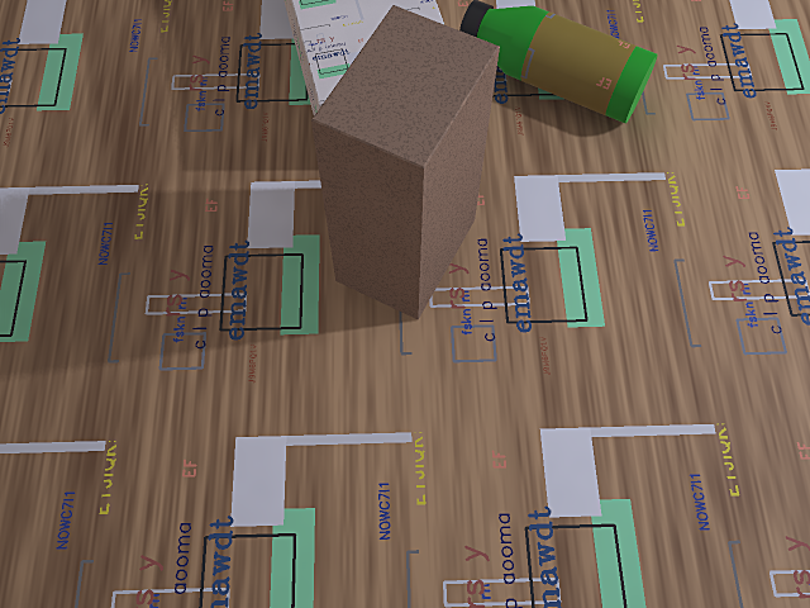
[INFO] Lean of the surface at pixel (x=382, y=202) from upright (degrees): 0
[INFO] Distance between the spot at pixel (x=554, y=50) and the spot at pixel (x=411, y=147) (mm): 230
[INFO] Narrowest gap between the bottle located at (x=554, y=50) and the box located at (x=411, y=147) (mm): 110
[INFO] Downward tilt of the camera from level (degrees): 64
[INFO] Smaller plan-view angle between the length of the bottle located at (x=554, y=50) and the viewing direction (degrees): 62
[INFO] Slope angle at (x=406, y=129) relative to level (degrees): 0
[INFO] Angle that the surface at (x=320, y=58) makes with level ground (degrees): 0
